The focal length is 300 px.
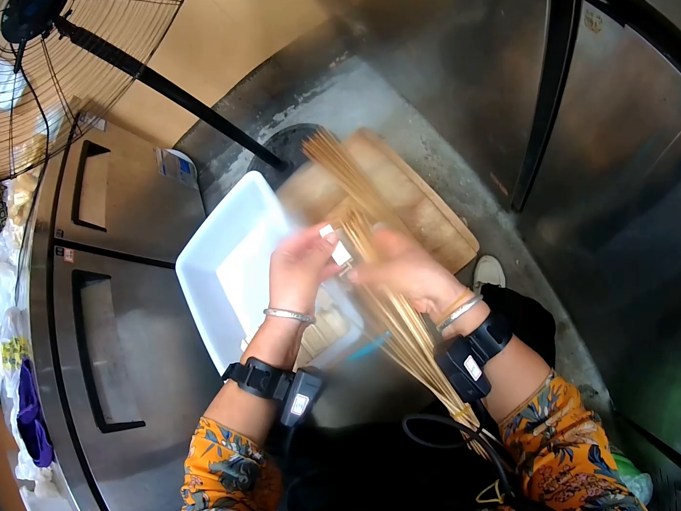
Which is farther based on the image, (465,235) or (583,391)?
(583,391)

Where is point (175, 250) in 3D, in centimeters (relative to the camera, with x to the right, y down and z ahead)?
(-44.7, -2.1, 72.2)

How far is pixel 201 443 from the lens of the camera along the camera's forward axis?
0.779ft

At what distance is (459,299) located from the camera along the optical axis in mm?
278

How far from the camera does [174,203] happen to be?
882mm

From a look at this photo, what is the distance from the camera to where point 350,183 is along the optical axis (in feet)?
1.73

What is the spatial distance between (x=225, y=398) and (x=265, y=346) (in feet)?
0.24

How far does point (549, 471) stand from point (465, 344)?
0.16 m

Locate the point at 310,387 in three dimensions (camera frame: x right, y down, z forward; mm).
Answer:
(-32, 135, 285)

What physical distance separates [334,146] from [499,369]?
482 millimetres

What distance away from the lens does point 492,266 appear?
73.0cm

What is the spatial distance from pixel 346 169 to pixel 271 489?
52.2cm

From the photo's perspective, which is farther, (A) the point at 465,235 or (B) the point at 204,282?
(B) the point at 204,282

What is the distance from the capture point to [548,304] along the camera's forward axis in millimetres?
664

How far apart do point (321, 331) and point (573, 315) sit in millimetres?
866

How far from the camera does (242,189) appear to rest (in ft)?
1.70

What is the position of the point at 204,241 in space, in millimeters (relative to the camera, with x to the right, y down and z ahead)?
(-271, -31, 553)

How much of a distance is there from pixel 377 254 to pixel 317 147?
0.32m

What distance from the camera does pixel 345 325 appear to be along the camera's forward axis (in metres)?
0.42

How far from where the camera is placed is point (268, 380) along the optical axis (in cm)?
27.5
